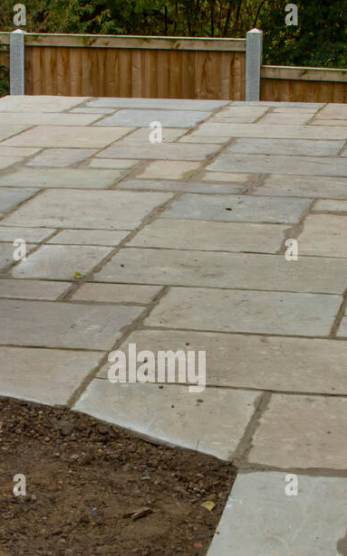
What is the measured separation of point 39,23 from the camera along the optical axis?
16730 mm

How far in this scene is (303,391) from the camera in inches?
177

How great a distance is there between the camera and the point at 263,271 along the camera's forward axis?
6.04 metres

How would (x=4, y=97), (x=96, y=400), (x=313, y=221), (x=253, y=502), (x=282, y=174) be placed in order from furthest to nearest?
(x=4, y=97)
(x=282, y=174)
(x=313, y=221)
(x=96, y=400)
(x=253, y=502)

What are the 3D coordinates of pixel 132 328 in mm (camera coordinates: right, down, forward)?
(-168, 209, 5193)

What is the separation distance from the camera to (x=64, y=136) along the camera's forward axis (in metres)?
9.85

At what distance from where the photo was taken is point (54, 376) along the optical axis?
463cm

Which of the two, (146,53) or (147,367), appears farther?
(146,53)

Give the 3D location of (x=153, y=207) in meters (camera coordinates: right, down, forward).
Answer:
(-0.12, -0.41, 7.36)

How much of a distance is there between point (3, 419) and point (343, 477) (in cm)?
118

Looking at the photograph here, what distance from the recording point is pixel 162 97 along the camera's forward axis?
1405 cm

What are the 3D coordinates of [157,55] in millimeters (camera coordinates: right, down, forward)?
(-177, -2382, 13857)

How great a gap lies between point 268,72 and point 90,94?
196 centimetres

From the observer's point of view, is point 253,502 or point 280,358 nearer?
point 253,502

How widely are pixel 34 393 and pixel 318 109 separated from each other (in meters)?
7.24

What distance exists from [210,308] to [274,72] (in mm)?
8386

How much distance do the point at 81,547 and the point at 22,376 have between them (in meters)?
1.37

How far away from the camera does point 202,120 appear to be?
34.8 ft

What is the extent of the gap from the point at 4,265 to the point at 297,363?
1.91 metres

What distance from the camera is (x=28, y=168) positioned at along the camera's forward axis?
28.1 feet

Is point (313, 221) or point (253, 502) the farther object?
point (313, 221)

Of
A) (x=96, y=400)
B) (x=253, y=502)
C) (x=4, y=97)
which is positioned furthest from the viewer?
(x=4, y=97)

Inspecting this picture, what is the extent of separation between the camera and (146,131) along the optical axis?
10.0m
